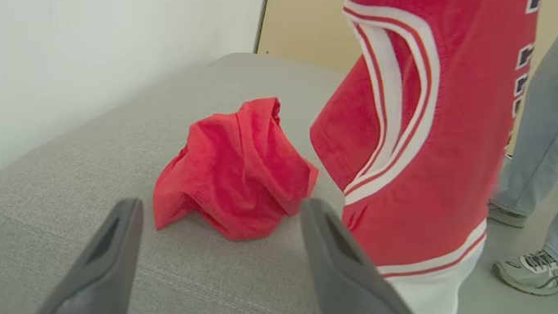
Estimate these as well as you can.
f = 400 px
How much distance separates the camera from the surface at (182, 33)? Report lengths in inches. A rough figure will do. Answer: 42
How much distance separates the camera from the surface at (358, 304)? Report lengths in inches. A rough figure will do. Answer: 3
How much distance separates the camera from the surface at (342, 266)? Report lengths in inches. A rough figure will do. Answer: 3
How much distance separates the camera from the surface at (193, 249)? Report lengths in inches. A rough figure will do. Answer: 14
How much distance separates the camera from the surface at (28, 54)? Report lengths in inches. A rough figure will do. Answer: 22
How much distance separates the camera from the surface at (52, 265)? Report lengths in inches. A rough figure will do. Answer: 14
